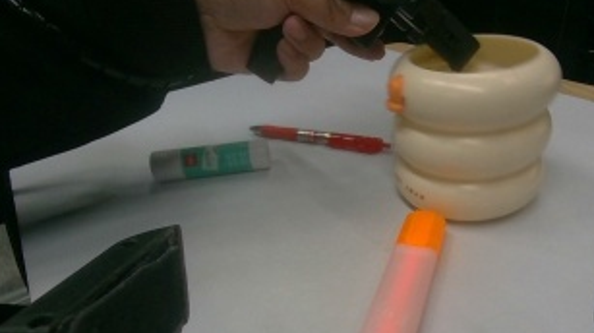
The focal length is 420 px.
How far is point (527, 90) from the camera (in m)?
0.23
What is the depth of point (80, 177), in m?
0.38
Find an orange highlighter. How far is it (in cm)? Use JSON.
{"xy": [389, 332], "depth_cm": 19.7}
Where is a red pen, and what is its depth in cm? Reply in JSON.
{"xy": [370, 146], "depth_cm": 36.9}
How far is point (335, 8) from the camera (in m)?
0.24
